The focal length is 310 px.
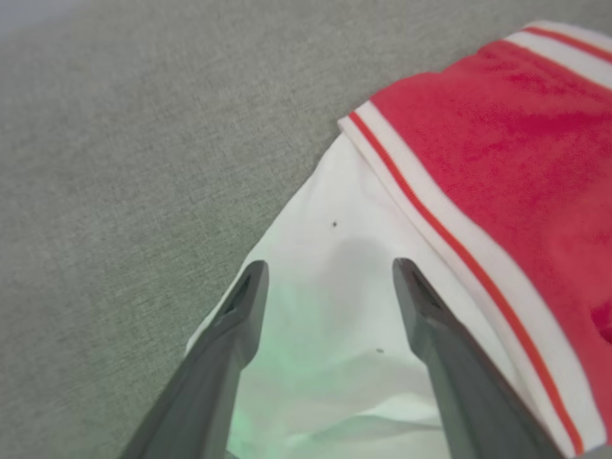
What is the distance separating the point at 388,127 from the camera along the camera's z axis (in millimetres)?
149

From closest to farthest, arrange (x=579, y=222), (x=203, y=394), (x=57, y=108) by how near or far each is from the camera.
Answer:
(x=203, y=394) → (x=579, y=222) → (x=57, y=108)

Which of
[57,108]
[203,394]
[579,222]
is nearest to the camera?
[203,394]

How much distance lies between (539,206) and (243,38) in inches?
7.10

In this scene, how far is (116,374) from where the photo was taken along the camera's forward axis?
0.149m

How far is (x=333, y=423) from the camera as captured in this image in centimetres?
13.0

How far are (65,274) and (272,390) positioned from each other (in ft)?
0.374

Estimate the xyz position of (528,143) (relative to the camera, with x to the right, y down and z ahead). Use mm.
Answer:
(107, -42, 140)

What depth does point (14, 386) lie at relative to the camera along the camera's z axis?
151mm

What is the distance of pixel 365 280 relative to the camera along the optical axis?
0.138m

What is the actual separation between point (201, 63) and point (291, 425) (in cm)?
18.8

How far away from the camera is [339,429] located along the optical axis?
0.130 metres

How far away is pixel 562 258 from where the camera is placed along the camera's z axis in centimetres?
12.4

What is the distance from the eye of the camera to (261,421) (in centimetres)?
13.1

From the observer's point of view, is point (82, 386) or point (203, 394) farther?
point (82, 386)

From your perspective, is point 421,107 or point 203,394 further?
point 421,107

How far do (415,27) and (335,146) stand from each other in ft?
0.330

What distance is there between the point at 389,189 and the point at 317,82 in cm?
7.7

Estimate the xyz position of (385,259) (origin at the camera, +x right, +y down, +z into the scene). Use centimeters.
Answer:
(3.5, 1.3, 13.8)

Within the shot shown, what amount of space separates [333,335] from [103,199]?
0.431ft

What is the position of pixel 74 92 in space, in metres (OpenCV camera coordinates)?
(-0.128, -0.076, 0.177)

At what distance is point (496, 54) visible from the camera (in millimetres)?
149
